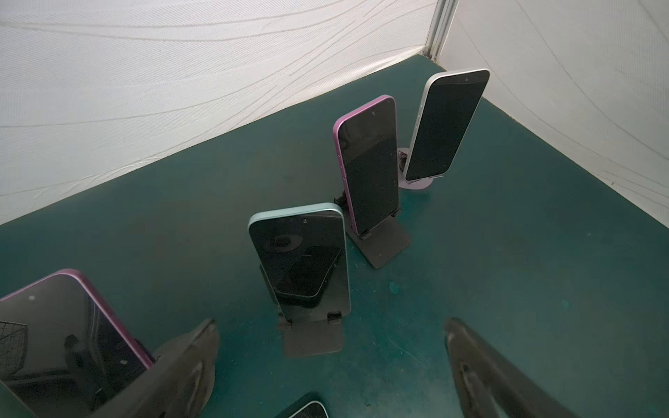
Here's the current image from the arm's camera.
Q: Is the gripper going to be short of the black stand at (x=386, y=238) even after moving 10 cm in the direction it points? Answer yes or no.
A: yes
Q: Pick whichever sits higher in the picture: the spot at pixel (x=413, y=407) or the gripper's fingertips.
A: The gripper's fingertips are higher in the picture.
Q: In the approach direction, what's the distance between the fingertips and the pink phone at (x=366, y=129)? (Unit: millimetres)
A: 165 mm more.
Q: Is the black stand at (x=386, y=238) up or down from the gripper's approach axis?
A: It's down in the gripper's frame.
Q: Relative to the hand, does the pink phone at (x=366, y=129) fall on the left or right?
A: Pretty sure it's right.
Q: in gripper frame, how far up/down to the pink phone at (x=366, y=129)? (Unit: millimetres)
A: It's 44 mm up.
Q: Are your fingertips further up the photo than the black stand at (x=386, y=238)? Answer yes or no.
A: No.
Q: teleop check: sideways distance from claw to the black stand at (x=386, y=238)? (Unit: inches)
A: Should be 3.3 in to the right.
